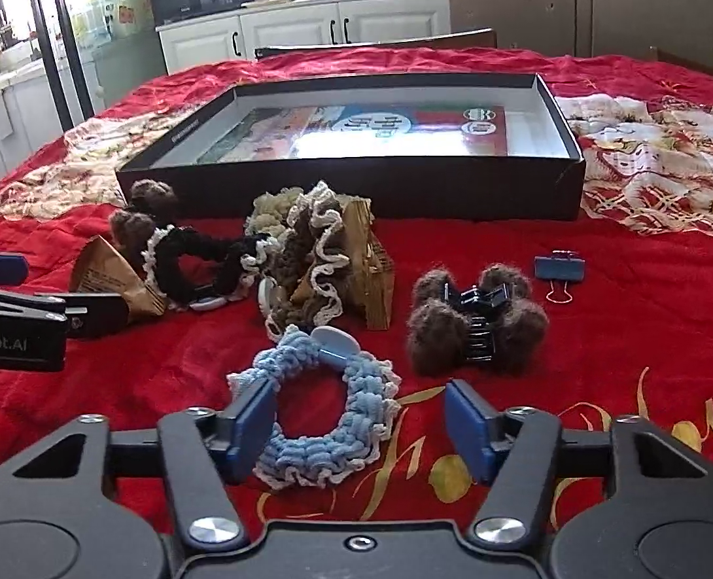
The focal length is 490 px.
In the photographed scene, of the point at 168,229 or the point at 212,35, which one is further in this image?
the point at 212,35

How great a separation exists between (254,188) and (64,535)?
0.277 metres

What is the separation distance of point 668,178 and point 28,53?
3697 mm

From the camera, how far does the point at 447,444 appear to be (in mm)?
164

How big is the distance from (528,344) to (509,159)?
0.413ft

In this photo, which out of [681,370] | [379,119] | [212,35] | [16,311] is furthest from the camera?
[212,35]

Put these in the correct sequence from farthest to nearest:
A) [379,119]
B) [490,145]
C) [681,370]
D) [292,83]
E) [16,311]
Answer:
1. [292,83]
2. [379,119]
3. [490,145]
4. [681,370]
5. [16,311]

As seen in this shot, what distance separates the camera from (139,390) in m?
0.199

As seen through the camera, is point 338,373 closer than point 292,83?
Yes

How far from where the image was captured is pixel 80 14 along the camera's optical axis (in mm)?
1635

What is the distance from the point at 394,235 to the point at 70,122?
78.75 inches

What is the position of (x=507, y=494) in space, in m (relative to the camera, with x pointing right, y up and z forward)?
(0.022, -0.031, 0.066)

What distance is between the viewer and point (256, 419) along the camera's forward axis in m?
0.105

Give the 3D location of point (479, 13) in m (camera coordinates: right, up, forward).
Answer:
(0.378, 0.841, 1.286)

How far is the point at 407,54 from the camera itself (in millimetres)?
644

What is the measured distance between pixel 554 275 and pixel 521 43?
1371 millimetres

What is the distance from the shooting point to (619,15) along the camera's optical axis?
114.6 cm

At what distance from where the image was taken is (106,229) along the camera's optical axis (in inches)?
13.29

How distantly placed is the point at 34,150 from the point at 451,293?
3.003 m

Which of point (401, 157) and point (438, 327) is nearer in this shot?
point (438, 327)

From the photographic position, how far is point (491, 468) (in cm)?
8.9

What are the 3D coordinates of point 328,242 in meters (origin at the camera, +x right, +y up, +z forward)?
(-0.012, 0.020, 0.207)

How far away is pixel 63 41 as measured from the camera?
1543mm
